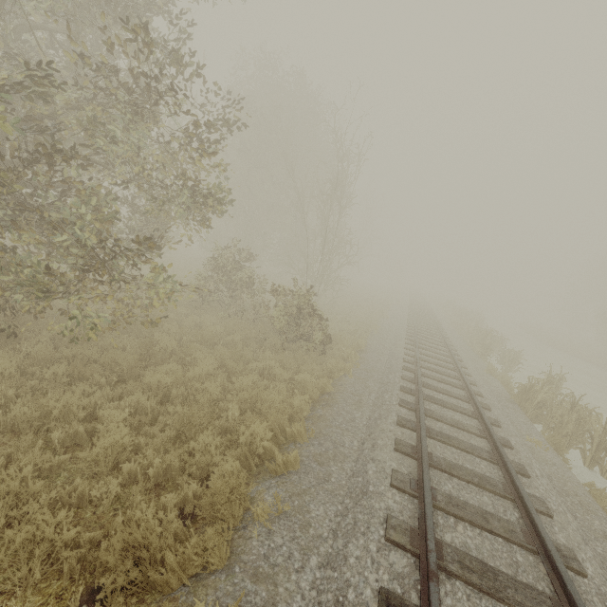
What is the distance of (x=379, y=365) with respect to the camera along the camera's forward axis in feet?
34.4

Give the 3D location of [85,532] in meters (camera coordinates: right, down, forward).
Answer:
(-2.57, 2.71, 3.59)

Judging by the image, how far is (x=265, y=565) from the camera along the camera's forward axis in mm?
3182

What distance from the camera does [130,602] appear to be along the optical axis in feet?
9.98

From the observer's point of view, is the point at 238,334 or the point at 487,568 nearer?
the point at 487,568

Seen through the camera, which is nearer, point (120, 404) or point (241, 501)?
point (241, 501)

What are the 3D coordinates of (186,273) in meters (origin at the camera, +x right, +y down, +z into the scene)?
(-7.39, -1.89, 19.16)

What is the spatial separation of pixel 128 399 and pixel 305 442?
337cm

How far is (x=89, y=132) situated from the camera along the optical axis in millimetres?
6668

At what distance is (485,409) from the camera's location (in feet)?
28.0

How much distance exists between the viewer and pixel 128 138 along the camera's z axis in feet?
21.6

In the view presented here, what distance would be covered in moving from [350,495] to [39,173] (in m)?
7.68

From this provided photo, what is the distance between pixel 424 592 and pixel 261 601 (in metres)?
1.65

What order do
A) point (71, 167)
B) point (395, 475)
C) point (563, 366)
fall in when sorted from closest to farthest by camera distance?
1. point (395, 475)
2. point (71, 167)
3. point (563, 366)

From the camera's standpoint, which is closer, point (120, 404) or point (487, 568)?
point (487, 568)

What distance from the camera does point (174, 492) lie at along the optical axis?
13.6ft

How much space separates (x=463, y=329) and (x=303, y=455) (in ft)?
72.1

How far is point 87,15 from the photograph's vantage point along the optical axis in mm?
7969

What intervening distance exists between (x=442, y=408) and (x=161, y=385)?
269 inches

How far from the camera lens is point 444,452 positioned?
19.2 feet

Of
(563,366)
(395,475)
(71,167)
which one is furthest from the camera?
(563,366)
